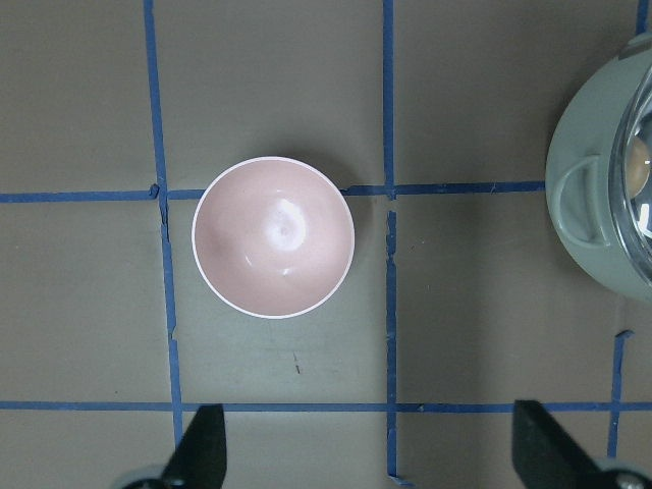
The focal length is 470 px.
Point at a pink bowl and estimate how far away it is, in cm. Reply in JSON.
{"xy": [273, 236], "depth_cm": 48.8}
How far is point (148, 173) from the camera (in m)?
0.50
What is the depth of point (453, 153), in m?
0.48
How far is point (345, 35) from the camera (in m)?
0.47
